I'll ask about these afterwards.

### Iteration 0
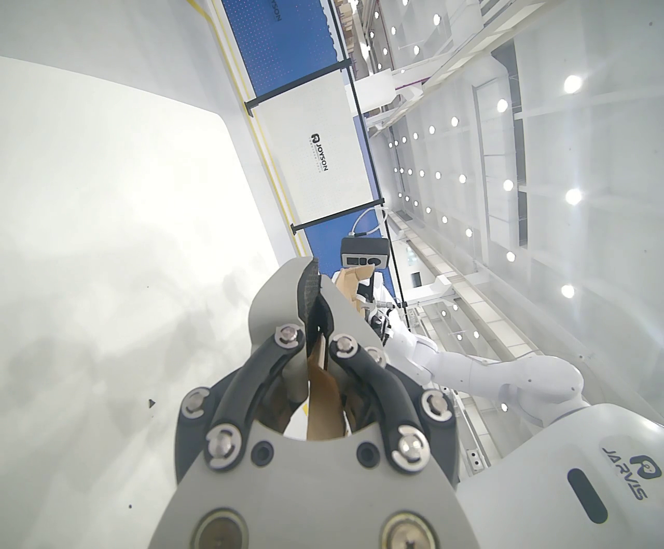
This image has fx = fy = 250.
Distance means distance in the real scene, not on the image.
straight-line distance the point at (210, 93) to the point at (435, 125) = 5.80 metres
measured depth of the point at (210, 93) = 1.89 metres
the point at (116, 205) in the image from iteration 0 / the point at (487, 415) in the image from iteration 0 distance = 6.09 metres
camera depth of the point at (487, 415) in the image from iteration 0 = 4.52 metres

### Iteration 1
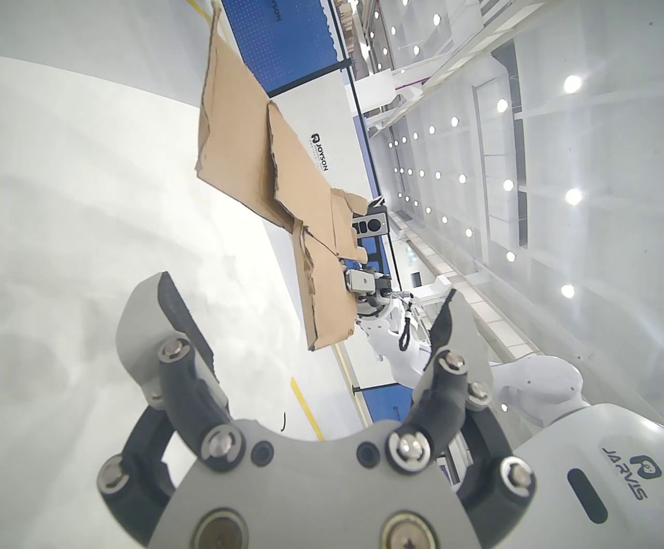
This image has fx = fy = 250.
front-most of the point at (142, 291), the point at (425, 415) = the point at (425, 415)

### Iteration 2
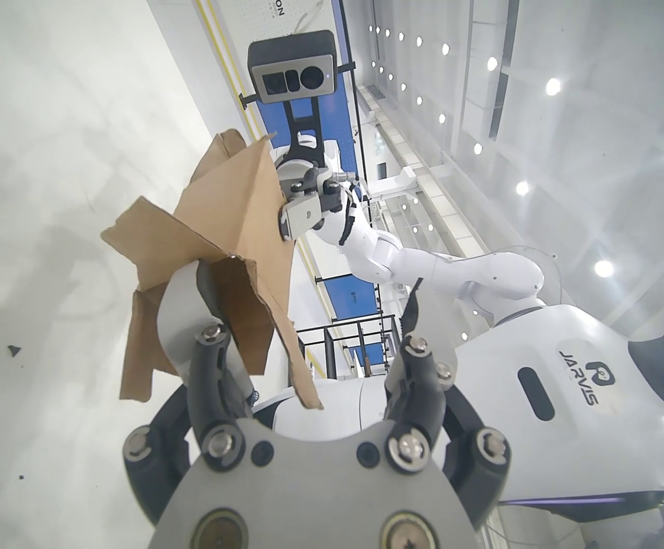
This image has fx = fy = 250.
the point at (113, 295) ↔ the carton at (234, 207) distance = 0.20 metres
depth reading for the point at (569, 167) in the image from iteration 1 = 3.24 metres

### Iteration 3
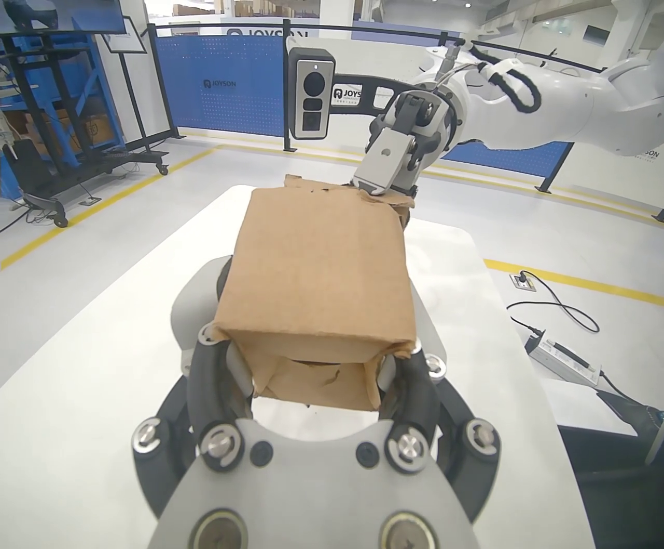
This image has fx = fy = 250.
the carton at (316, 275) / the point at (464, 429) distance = 0.07 metres
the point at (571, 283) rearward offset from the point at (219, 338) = 1.32 metres
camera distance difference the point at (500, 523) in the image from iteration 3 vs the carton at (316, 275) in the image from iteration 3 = 0.09 metres
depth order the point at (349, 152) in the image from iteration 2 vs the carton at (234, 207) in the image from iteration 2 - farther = the point at (349, 152) in the image from iteration 2
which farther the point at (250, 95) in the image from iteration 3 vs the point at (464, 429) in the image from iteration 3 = the point at (250, 95) in the image from iteration 3
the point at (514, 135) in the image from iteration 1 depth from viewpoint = 3.97 metres
